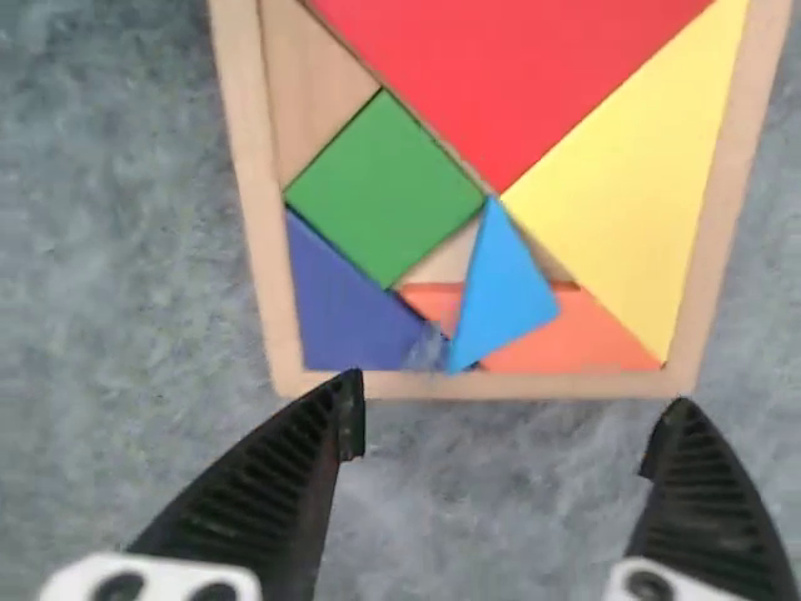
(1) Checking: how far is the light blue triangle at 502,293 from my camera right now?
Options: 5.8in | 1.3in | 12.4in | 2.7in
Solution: 5.8in
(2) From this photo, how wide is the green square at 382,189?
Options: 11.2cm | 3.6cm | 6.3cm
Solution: 3.6cm
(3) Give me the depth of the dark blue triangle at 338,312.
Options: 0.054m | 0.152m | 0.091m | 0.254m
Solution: 0.152m
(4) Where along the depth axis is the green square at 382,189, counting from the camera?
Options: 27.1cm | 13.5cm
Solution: 13.5cm
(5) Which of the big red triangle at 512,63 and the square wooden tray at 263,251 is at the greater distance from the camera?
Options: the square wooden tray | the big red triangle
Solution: the square wooden tray
